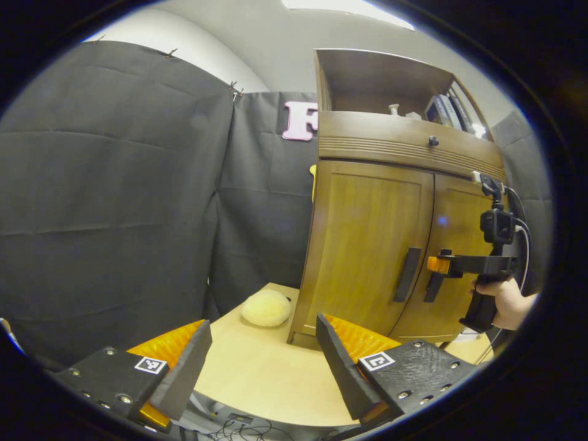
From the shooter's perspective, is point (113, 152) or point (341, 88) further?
point (341, 88)

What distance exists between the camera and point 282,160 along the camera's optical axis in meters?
1.305

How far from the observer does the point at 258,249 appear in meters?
1.307

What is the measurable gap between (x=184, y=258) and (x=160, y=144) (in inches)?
31.17

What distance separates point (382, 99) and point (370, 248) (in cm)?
96.0

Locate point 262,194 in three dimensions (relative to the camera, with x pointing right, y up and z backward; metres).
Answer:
(-0.211, 0.202, -1.305)

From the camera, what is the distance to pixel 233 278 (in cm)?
131.0

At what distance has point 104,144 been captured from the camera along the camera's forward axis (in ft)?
1.765

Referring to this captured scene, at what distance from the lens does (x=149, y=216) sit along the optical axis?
0.834 meters

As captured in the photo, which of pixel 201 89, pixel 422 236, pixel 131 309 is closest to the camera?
pixel 422 236

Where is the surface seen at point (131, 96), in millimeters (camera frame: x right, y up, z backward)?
(-846, 816, -576)

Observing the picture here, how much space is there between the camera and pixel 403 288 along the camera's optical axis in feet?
1.459

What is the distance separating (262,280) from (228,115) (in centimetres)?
147.1

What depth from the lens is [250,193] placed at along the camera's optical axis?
1.303m

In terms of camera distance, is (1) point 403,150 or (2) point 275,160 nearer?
(1) point 403,150

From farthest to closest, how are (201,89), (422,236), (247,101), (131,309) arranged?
1. (247,101)
2. (201,89)
3. (131,309)
4. (422,236)

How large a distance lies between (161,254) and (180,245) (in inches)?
5.37

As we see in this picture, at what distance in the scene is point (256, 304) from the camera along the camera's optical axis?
68.3 cm

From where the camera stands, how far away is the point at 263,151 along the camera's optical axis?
132.2cm

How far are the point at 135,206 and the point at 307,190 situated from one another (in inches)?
41.17

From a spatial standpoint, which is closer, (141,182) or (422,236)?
(422,236)

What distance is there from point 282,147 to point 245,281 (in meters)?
1.122

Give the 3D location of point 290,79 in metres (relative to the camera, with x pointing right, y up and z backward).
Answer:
(0.079, 2.683, -2.496)
